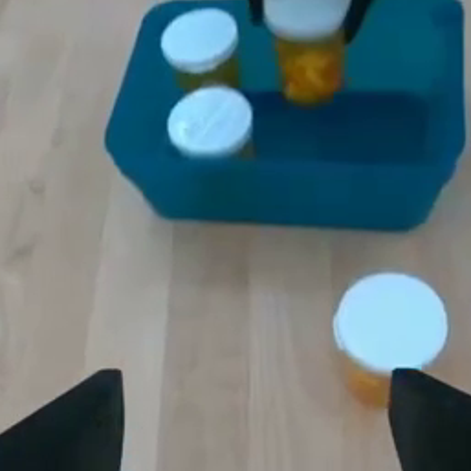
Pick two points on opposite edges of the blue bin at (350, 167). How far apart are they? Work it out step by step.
Real size ≈ 18.4 cm
Opposite edges: (114, 110), (464, 110)
Size in the image = 464 - 114 = 350 px
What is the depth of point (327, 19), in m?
0.28
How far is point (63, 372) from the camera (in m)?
0.34
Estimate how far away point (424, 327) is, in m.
0.24
